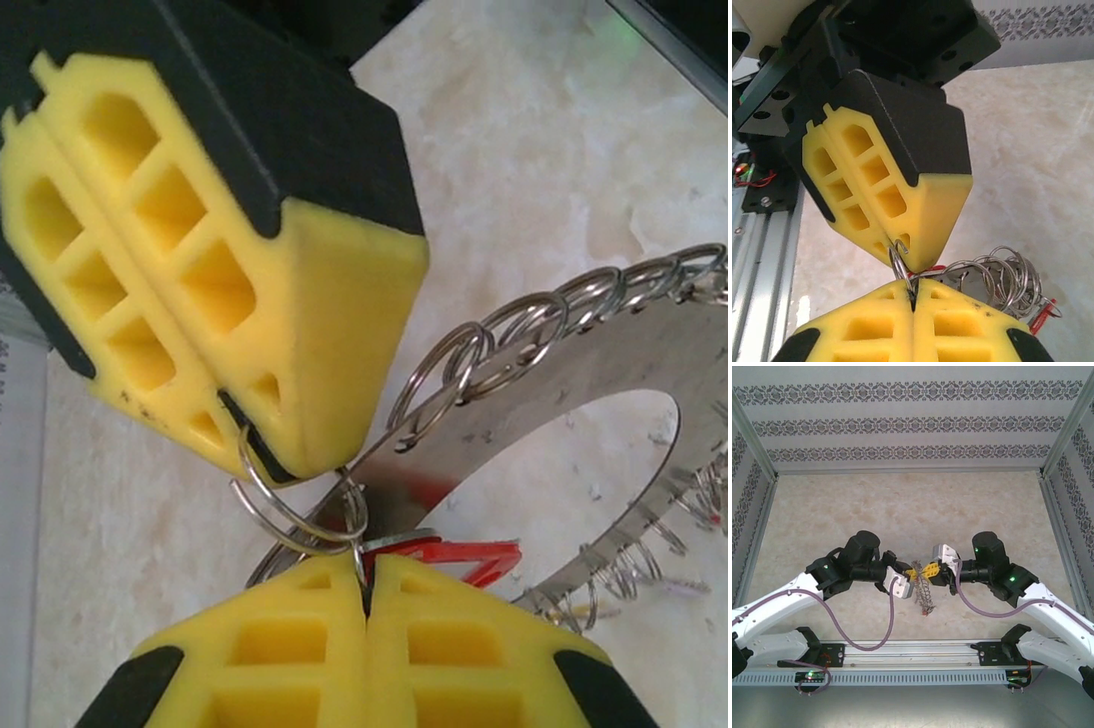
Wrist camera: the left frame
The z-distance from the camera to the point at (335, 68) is 9.5 centimeters.
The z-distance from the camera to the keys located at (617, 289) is 10.9 centimeters.
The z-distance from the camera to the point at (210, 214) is 7.3 centimeters.
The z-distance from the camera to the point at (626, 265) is 30.3 centimeters.
